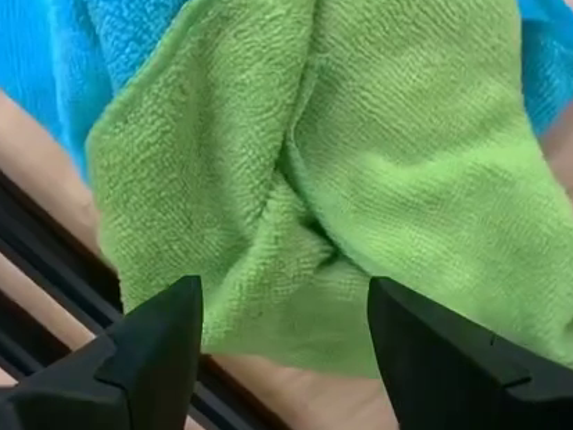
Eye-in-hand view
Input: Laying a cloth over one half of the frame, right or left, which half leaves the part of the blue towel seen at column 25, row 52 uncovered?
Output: right
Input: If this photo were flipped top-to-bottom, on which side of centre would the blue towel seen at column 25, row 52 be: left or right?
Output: left
